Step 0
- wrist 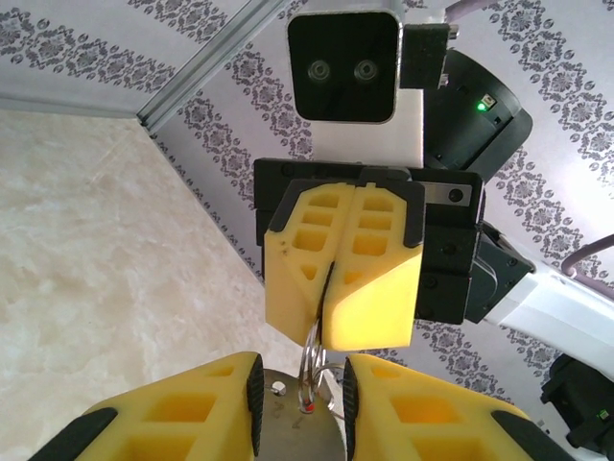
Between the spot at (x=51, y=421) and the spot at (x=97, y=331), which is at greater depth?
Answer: The spot at (x=97, y=331)
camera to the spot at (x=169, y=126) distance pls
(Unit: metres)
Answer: Around 0.765 m
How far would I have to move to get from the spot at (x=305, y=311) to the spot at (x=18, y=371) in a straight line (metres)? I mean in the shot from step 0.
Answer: Around 0.303 m
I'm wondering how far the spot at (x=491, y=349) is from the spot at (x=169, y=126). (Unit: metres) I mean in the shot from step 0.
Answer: Around 0.783 m
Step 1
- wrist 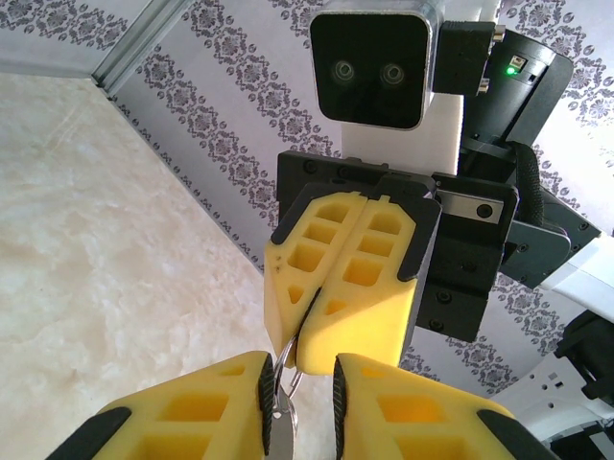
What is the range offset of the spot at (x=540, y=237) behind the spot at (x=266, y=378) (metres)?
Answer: Around 0.134 m
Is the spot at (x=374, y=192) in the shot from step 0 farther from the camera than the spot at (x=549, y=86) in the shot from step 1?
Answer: No
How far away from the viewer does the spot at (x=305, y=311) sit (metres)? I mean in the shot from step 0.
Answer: Around 0.106 m
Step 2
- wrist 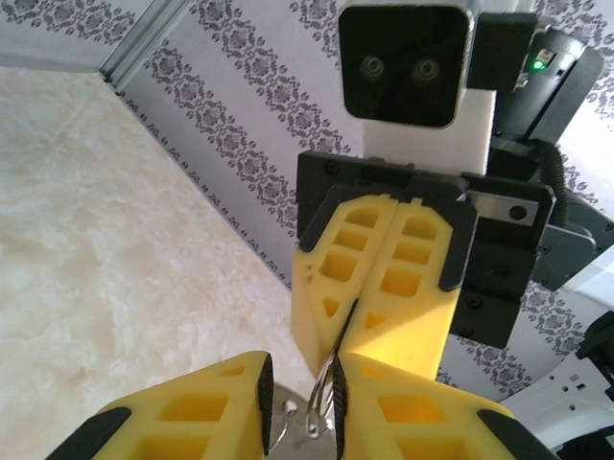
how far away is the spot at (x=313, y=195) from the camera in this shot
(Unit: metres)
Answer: Around 0.171 m
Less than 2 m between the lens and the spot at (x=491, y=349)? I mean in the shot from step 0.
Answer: Yes
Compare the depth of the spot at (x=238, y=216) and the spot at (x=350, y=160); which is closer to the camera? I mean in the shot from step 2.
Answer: The spot at (x=350, y=160)
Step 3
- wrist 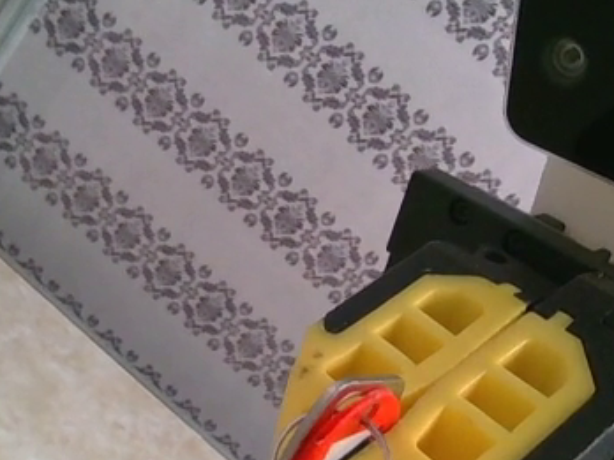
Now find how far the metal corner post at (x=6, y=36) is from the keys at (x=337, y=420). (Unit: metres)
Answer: Around 0.728 m
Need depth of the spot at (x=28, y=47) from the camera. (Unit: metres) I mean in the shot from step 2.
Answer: Around 0.520 m
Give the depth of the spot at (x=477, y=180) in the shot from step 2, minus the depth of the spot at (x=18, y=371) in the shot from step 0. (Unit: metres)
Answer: -0.143 m
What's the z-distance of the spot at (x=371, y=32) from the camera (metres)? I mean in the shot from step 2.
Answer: Around 0.124 m
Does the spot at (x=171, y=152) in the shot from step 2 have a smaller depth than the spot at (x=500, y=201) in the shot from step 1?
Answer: No
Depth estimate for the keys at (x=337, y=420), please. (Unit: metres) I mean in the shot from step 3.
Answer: Around 0.104 m
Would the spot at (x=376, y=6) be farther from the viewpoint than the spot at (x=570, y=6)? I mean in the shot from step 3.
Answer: Yes
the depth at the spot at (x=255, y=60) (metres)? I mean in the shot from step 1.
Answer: Around 0.664 m
